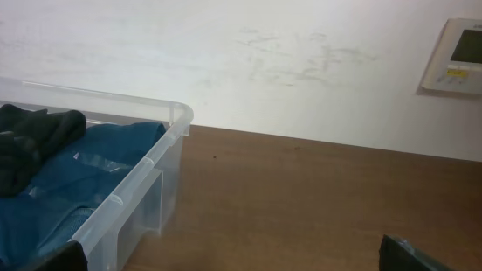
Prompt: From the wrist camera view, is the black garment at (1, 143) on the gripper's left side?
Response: Yes

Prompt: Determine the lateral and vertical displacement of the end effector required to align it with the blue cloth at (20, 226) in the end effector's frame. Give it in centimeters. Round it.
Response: Left: 15 centimeters, down: 6 centimeters

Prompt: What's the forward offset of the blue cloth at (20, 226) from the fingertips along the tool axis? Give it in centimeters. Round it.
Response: ~9 centimeters

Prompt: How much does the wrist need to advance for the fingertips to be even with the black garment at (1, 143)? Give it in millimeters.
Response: ~155 millimeters

